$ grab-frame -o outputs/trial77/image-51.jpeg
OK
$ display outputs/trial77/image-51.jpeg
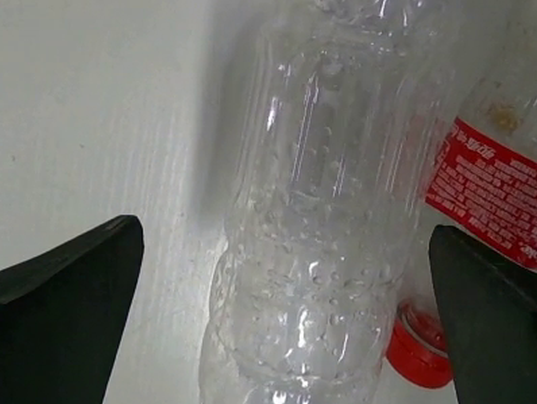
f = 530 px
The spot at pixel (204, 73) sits 20.5 cm from the camera.
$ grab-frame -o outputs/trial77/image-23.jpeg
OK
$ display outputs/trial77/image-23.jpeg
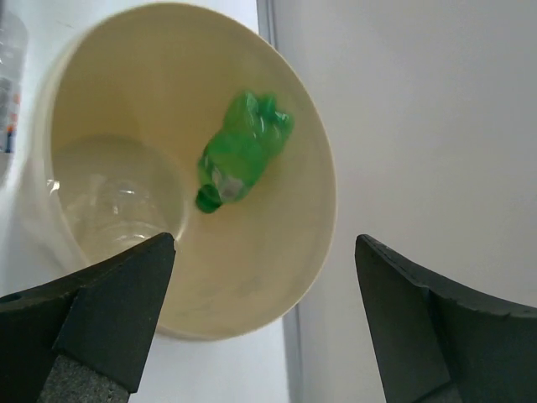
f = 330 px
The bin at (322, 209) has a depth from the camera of 31.8 cm.
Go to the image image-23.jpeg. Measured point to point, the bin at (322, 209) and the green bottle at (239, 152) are 9.7 cm apart.
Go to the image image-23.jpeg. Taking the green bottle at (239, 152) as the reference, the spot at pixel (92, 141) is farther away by 5.7 cm.
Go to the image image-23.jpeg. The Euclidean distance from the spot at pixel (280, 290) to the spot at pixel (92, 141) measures 27.7 cm.
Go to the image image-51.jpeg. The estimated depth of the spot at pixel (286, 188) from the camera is 21.1 cm.
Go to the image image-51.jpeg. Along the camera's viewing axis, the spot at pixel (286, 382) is 19.1 cm out.
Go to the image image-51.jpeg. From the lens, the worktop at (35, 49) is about 21.1 cm away.
